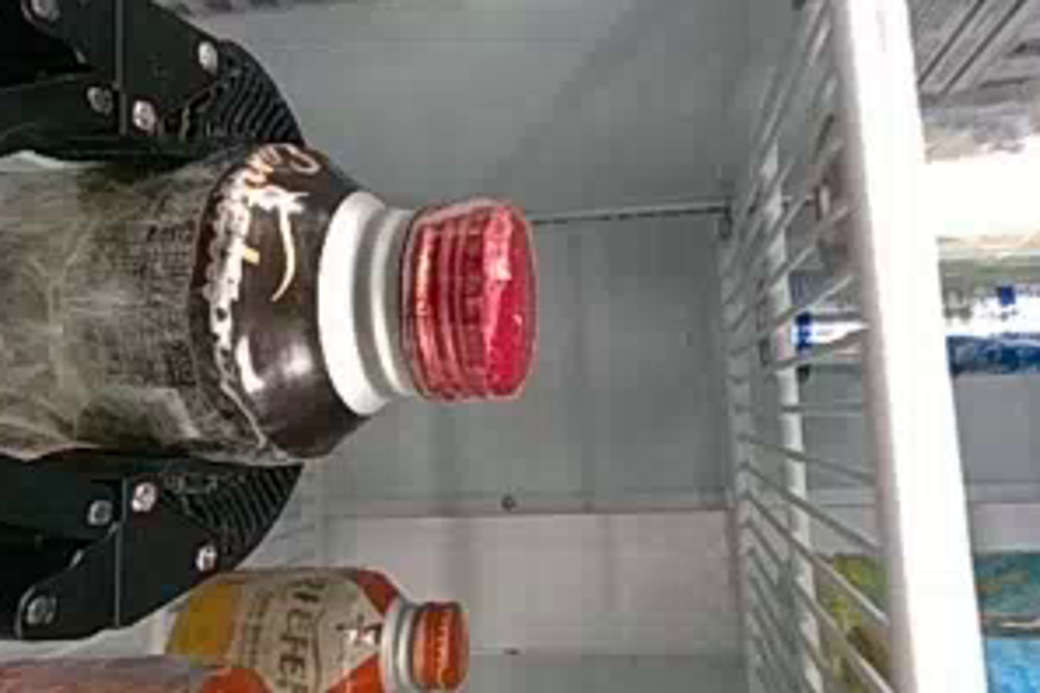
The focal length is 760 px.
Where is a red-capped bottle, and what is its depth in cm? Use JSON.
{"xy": [201, 309], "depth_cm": 12.9}
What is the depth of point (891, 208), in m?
0.151
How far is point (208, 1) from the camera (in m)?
0.233
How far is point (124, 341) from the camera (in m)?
0.134
